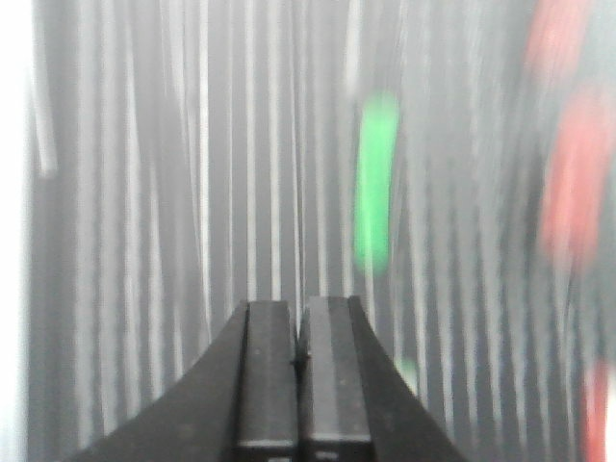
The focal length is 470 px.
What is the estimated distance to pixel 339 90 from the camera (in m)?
0.294

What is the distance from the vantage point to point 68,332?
0.286 metres

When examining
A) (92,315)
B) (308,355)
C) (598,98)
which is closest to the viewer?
(308,355)

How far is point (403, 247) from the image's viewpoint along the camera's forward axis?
303 mm

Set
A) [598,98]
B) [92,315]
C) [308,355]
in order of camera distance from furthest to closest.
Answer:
1. [598,98]
2. [92,315]
3. [308,355]

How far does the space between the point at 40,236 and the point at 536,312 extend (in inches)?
11.97

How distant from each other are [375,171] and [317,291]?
0.283ft

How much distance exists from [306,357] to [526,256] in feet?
0.839

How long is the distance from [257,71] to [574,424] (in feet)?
0.966

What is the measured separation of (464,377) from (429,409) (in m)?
0.032

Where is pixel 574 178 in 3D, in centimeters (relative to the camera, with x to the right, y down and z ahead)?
(17.7, -2.1, 30.9)

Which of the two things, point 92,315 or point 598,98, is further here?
point 598,98

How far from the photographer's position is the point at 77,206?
11.42 inches

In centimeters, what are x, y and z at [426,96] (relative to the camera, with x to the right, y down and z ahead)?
(8.1, -7.3, 30.4)

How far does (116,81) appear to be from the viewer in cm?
28.9

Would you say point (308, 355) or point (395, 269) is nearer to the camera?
point (308, 355)

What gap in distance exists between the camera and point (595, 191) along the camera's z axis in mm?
312

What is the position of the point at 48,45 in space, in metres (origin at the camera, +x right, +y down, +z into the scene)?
(-0.146, -0.096, 0.279)

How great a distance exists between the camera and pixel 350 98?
29.6 centimetres

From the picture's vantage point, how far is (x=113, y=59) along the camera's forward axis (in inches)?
11.18

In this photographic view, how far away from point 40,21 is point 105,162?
0.286ft

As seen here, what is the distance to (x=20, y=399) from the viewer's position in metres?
0.284
